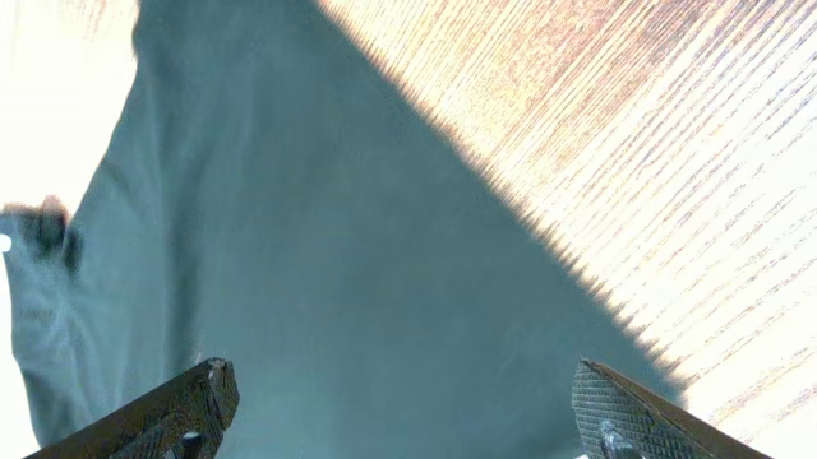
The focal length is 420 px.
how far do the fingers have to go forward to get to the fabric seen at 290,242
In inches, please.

approx. 7.5 in

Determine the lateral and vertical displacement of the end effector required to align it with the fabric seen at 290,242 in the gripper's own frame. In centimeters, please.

left by 8.2 cm, down by 6.1 cm

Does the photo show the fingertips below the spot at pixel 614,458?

no

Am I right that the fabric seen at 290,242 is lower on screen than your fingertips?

no

